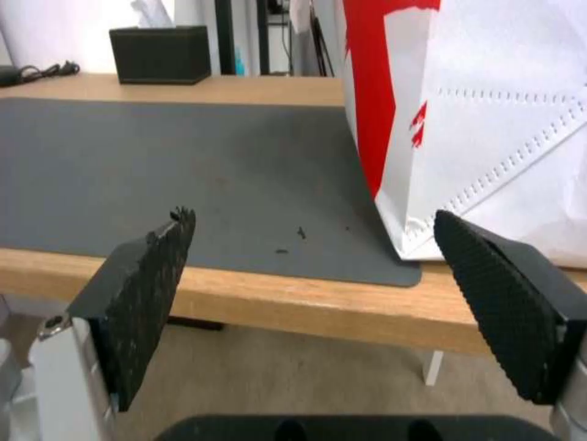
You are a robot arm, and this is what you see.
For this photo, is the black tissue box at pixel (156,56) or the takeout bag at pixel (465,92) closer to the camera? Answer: The takeout bag.
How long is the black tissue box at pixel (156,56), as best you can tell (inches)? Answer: About 9.0 in.
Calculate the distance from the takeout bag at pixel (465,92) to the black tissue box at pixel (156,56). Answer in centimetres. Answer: About 73.6 cm.
